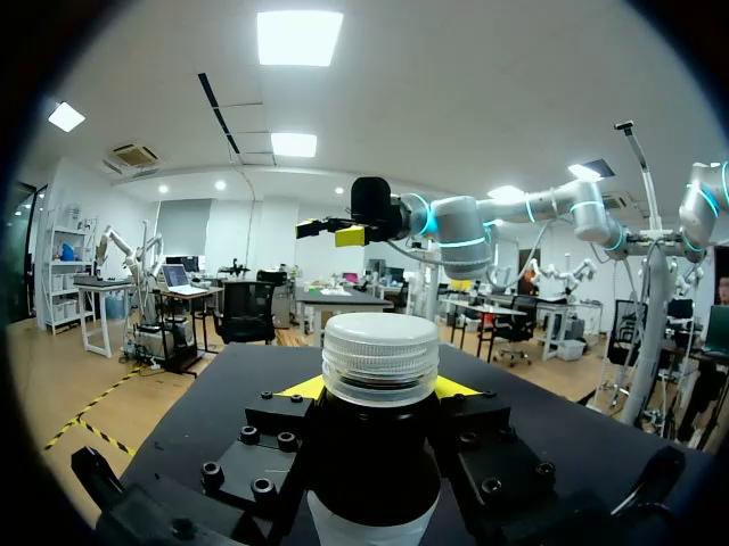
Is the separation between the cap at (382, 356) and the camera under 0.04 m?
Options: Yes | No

No

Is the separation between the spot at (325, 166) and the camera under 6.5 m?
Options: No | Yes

Yes

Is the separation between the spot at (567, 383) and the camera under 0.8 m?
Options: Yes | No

No

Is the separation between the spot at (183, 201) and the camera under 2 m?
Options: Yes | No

No

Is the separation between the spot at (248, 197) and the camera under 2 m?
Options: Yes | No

No

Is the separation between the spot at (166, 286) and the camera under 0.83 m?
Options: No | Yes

No

